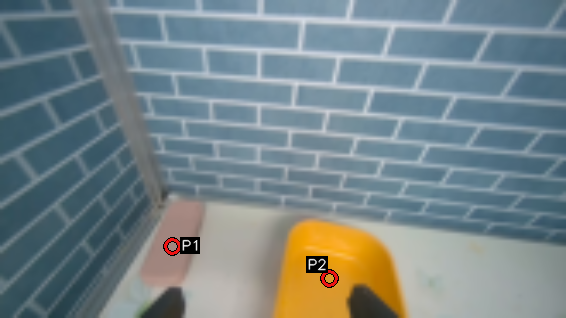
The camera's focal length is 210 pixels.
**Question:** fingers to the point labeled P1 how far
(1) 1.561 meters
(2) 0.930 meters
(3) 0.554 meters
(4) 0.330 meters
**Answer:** (4)

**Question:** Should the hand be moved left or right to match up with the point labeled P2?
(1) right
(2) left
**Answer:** (1)

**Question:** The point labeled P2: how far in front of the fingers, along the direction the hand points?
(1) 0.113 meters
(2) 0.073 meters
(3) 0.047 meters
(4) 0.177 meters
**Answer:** (4)

